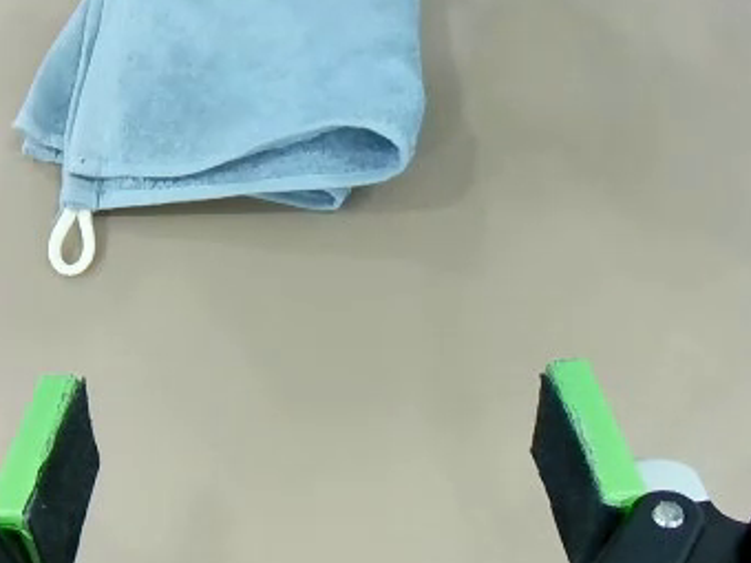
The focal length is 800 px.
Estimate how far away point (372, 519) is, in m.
0.29
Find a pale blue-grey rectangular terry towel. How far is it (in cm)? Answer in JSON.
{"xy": [186, 87], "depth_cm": 40.0}
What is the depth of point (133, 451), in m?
0.31
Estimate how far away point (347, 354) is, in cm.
33.3
